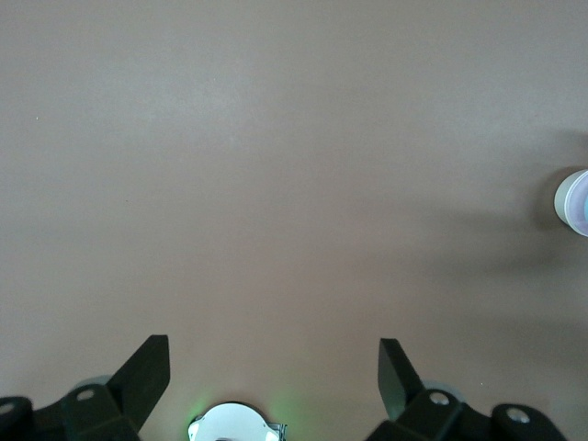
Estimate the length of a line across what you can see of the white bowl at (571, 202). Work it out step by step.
Actual size ~ 8.7 cm
Edge pixels: (571, 175), (571, 227)
Size in the image = 227 - 175 = 52 px
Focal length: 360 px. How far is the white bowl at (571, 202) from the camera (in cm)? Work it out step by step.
Depth = focal length * actual size / size in the image = 360 * 8.7 / 52 = 60.2 cm
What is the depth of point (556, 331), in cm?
66.2
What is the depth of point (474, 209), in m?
0.62
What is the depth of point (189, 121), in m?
0.61
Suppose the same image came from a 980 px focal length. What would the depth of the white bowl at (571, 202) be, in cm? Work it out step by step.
Depth = focal length * actual size / size in the image = 980 * 8.7 / 52 = 164.0 cm
